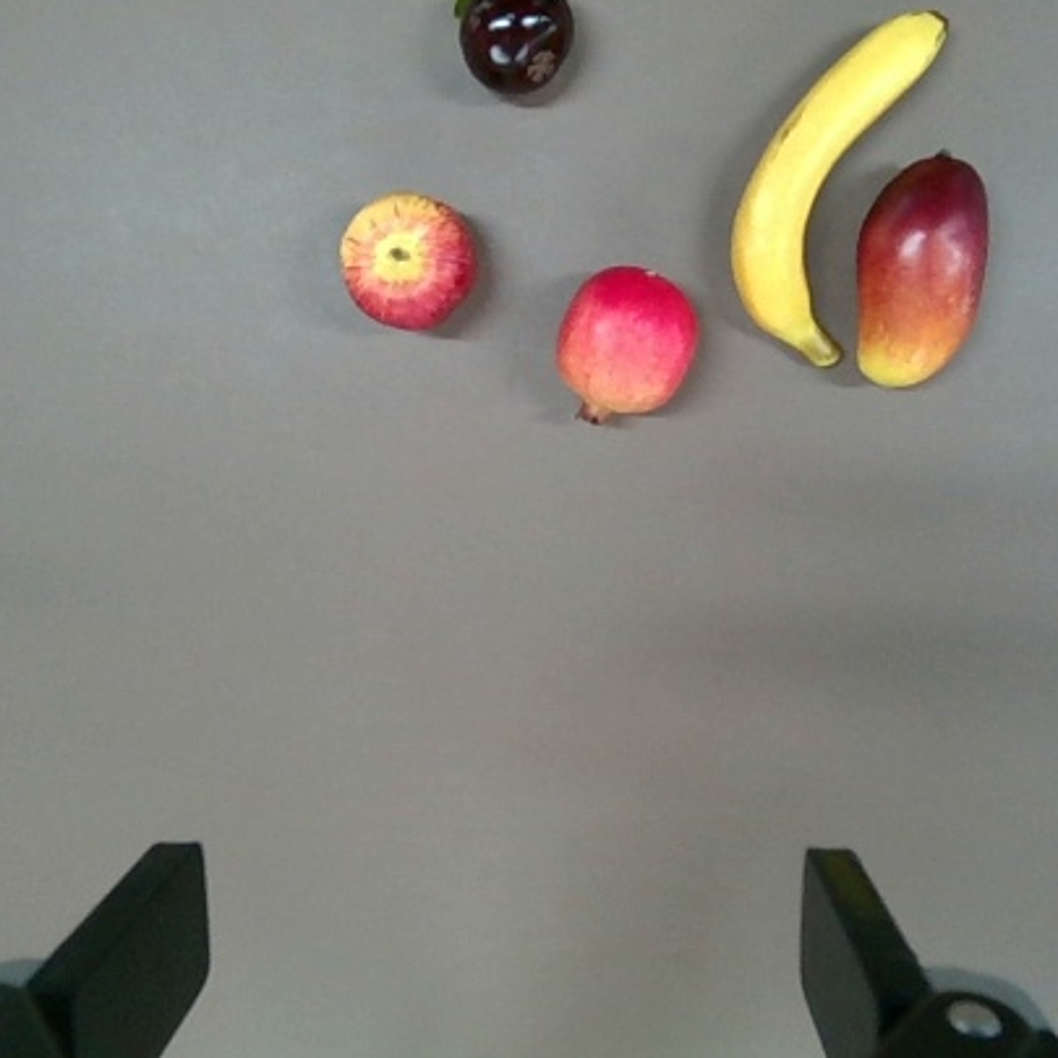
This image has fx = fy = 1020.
Q1. Please state where the apple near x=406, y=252 is relative to the camera as three numbers (x, y, z) in centimeters, using axes x right, y down, z forward.
A1. (-8.4, -13.9, 52.8)

Q2. Output the position of the banana relative to the camera: x, y, z in centimeters, axes x right, y down, z forward.
A2. (16.8, -23.9, 52.1)

